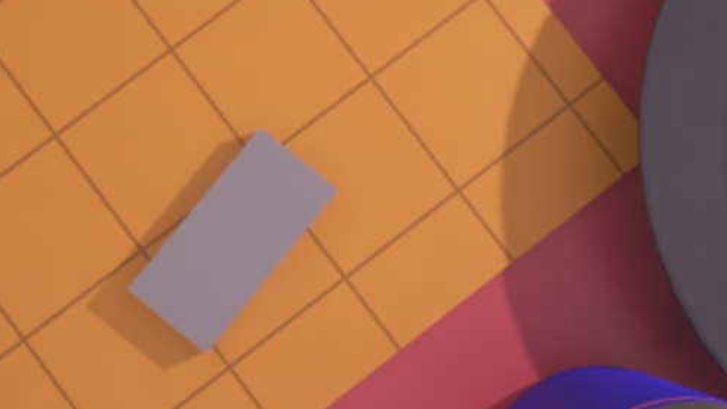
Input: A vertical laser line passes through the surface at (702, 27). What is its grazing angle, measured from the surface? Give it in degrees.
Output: 68
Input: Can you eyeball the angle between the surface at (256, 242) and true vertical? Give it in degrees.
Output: 90
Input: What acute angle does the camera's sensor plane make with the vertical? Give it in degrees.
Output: 83
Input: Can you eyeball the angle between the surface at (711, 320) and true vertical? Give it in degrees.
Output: 57
